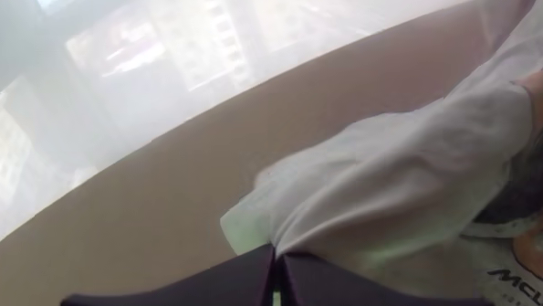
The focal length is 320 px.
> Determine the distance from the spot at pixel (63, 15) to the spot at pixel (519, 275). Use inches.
Approximately 22.6 in.
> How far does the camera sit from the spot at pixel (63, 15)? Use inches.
Approximately 13.9 in.
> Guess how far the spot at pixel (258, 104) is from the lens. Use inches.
Approximately 13.8 in.
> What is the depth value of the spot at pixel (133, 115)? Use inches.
Approximately 19.8 in.
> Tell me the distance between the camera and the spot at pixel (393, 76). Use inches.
Approximately 12.8 in.
